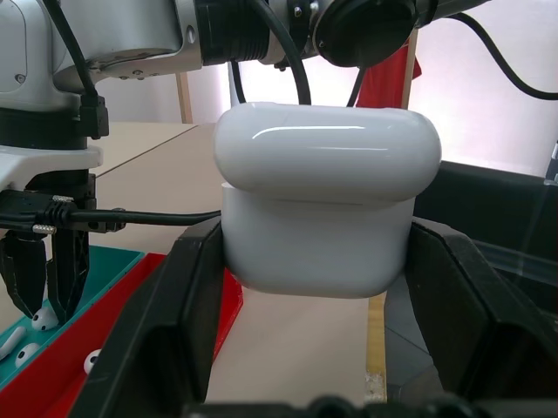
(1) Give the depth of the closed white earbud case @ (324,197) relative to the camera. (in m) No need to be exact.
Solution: 0.08
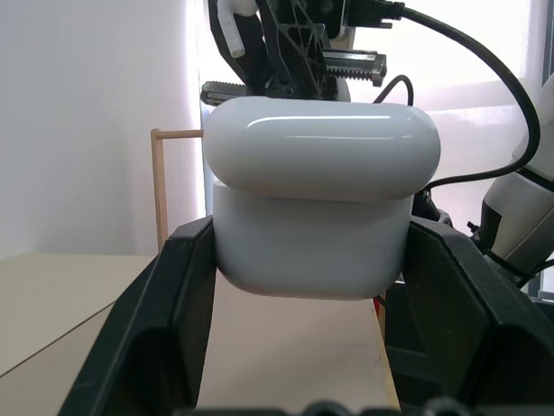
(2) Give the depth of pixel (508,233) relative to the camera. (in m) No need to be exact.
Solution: 0.31
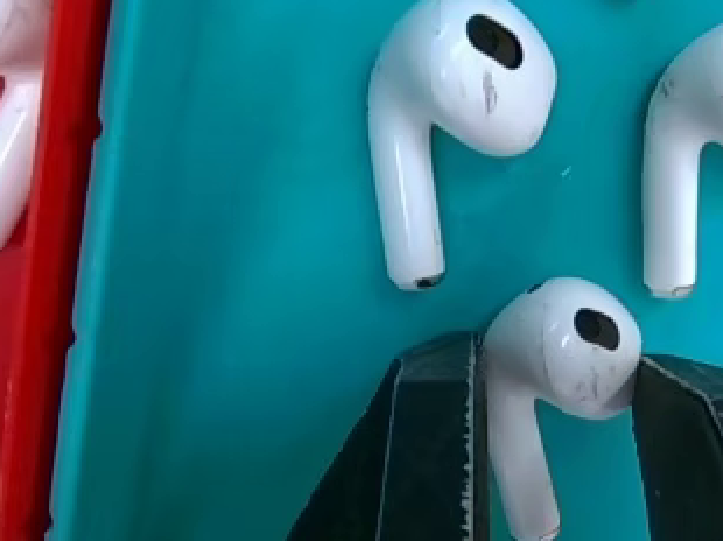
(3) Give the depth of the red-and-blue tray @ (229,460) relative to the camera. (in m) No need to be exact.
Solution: 0.10
